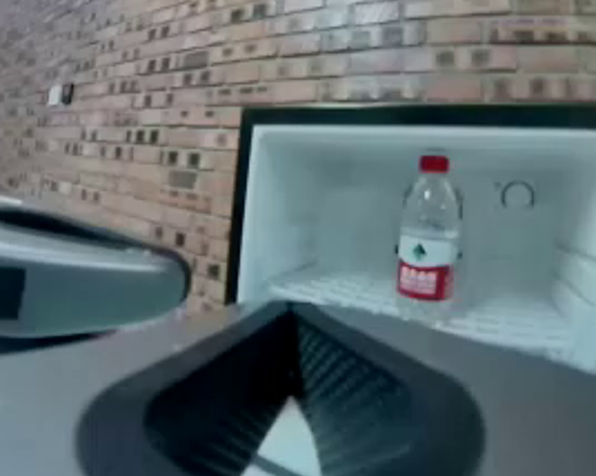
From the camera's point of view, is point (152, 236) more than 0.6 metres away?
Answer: Yes.
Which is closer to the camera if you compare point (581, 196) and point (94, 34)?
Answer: Point (581, 196).
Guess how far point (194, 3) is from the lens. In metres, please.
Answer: 0.862 metres.
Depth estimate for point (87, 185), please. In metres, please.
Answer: 1.205 metres.
